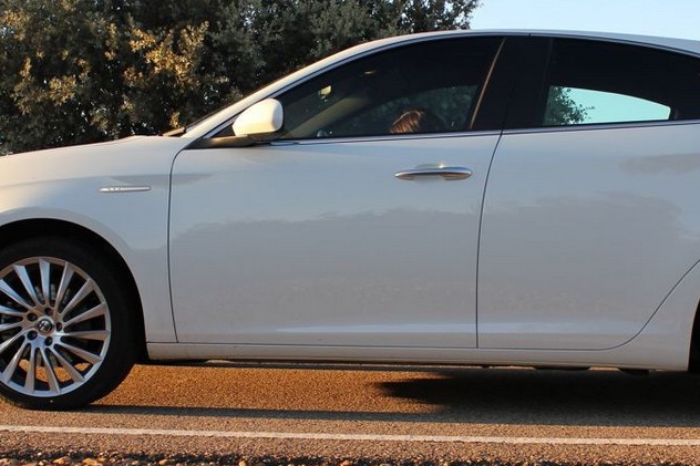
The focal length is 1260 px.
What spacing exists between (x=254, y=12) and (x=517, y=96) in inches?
569

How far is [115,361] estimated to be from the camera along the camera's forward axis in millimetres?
6058

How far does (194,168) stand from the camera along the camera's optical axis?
6099mm

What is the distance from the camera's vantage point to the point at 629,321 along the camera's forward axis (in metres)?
5.85

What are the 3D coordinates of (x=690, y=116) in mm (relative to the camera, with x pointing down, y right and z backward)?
(-564, 1648, -6043)

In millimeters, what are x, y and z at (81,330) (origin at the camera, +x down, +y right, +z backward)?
(468, -1284, -6089)

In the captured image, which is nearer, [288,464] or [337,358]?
[288,464]

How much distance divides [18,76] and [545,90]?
15264 millimetres

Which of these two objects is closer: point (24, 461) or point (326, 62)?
point (24, 461)

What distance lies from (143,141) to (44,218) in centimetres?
62

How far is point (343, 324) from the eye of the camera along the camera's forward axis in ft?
19.5

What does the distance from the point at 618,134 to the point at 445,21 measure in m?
16.1

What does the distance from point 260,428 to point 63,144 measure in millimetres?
15065

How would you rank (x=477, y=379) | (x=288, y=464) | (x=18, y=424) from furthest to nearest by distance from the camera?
(x=477, y=379)
(x=18, y=424)
(x=288, y=464)

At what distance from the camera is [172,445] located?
17.0ft

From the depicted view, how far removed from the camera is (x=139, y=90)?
63.5ft

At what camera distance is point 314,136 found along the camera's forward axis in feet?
20.1

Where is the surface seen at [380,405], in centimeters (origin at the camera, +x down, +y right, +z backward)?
(87, 15, -634)

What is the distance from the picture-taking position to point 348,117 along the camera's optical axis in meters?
6.16

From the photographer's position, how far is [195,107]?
19235mm

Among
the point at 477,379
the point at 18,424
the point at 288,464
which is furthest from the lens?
the point at 477,379

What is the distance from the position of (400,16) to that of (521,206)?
1595 cm

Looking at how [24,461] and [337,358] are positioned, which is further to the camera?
[337,358]
